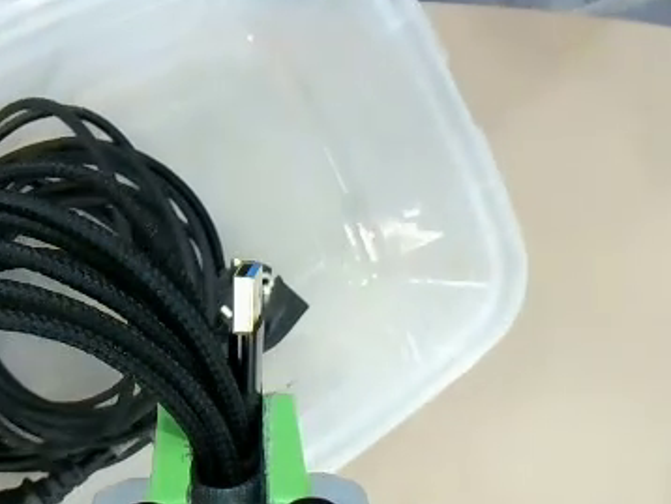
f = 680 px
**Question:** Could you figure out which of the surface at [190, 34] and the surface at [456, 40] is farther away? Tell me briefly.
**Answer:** It's the surface at [456, 40].

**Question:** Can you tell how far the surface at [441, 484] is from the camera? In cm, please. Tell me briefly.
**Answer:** Around 42.9 centimetres.

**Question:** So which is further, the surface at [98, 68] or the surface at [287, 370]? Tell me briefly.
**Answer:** Looks like the surface at [287, 370].

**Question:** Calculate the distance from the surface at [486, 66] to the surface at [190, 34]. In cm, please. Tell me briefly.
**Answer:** ~21.4 centimetres

